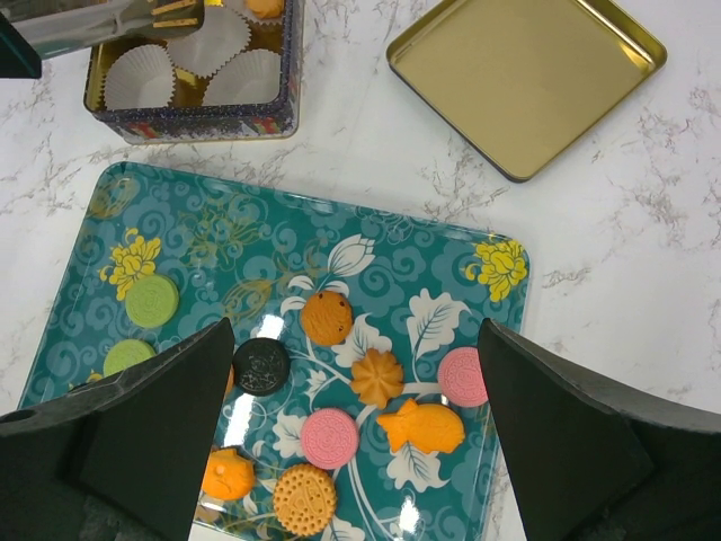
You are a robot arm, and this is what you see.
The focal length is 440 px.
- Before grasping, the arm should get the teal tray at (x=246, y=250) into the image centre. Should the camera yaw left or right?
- Left
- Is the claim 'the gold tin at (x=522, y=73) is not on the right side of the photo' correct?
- No
